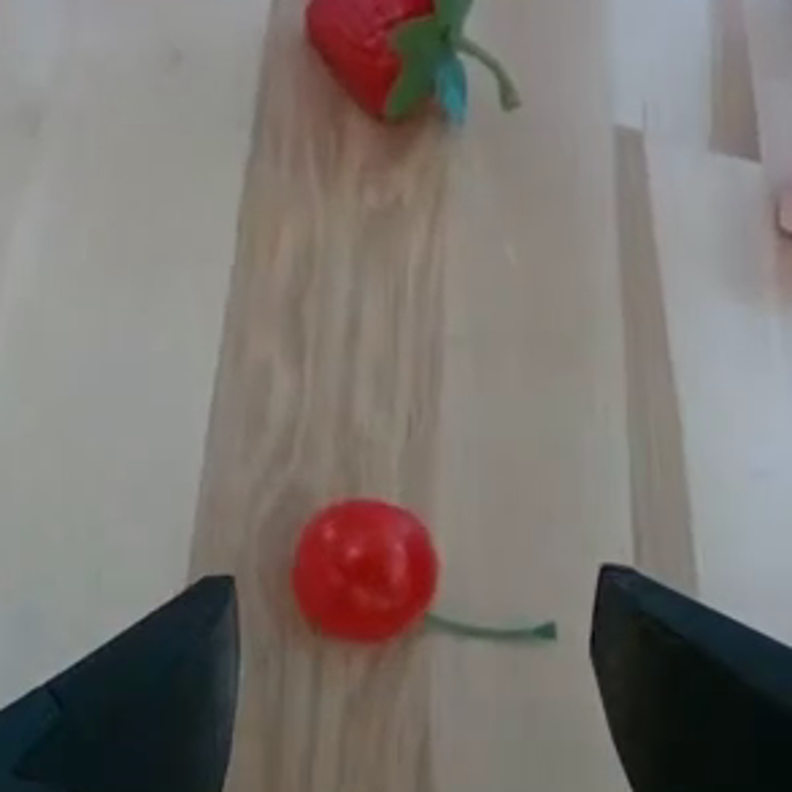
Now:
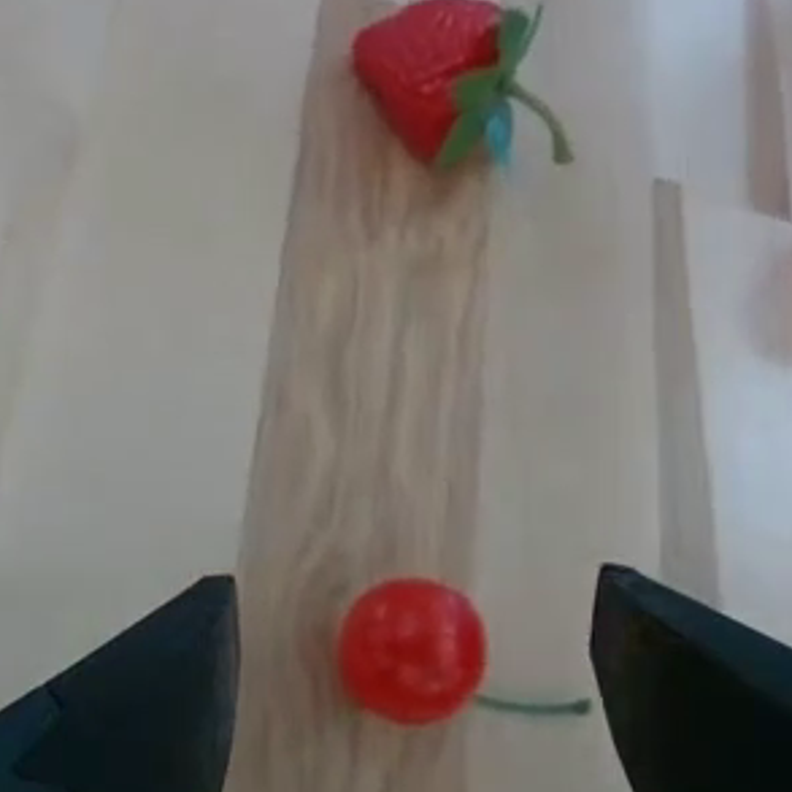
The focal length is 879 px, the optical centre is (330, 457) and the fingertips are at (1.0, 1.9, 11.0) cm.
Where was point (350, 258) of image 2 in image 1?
[307, 212]
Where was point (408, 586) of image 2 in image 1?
[357, 506]
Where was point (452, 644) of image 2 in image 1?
[402, 561]
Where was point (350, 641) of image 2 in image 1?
[303, 563]
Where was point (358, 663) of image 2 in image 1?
[311, 583]
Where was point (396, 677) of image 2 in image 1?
[348, 595]
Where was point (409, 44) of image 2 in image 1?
[353, 3]
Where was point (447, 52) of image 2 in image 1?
[386, 6]
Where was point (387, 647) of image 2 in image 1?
[339, 566]
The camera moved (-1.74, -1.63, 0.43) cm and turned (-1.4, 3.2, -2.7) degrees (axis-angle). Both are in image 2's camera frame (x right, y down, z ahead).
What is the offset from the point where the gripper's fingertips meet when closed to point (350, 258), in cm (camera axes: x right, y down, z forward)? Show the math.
Same point in image 1: (307, 212)
Lens distortion: small
Corrected for the turn = (307, 212) rotated by (1.4, -3.2, 2.7) degrees = (270, 186)
Disparity in x = 270 - 350 = -80 px
Pixels from centre = 270 - 330 = -60 px
Depth = (focal length · move right - pixels from centre · move ahead) / disparity = (879 · (-1.74) - (-60) · 0.43) / (-80) = (-1529.46 - (-25.8)) / (-80) = -1503.66 / (-80) = 18.8 cm
Right of the camera = (x - centre x) · depth / focal length = (350 - 330) · 18.8 / 879 = 0.4 cm
Down from the camera = (y - centre y) · depth / focal length = (258 - 457) · 18.8 / 879 = -4.3 cm
Offset = (right, down, depth) - fingertips = (0.4, -4.3, 18.8) - (1.0, 1.9, 11.0) = (-0.6, -6.2, 7.8) cm
Is that point where the fingertips would close? no
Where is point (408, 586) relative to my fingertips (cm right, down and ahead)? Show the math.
Same point in image 1: (357, 506)
Lens distortion: small
Corrected for the turn = (357, 506) rotated by (1.4, -3.2, 2.7) degrees = (306, 485)
Disparity in x = 306 - 408 = -102 px
Pixels from centre = 306 - 330 = -24 px
Depth = (focal length · move right - pixels from centre · move ahead) / disparity = (879 · (-1.74) - (-24) · 0.43) / (-102) = (-1529.46 - (-10.32)) / (-102) = -1519.14 / (-102) = 14.9 cm
Right of the camera = (x - centre x) · depth / focal length = (408 - 330) · 14.9 / 879 = 1.3 cm
Down from the camera = (y - centre y) · depth / focal length = (586 - 457) · 14.9 / 879 = 2.2 cm
Offset = (right, down, depth) - fingertips = (1.3, 2.2, 14.9) - (1.0, 1.9, 11.0) = (0.3, 0.3, 3.9) cm
Is that point where the fingertips would close? no
